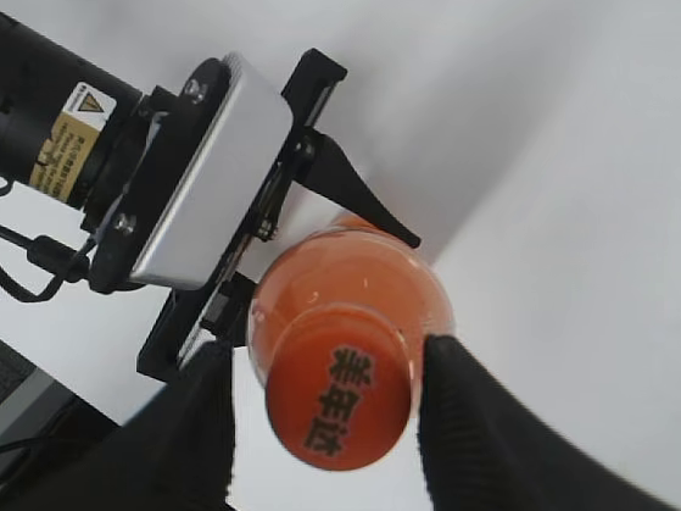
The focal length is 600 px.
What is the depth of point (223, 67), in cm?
18.2
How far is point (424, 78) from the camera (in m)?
0.333
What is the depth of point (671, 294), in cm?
33.5
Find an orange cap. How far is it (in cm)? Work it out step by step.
Pixel: (338, 384)
Edges: (338, 305), (338, 470)
Size in pixels = 470 - 305 = 165 px
Actual size ≈ 3.1 cm
Depth = focal length × actual size / size in pixels = 600 × 3.1 / 165 = 11.3 cm
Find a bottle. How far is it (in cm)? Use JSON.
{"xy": [346, 306], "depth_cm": 12.0}
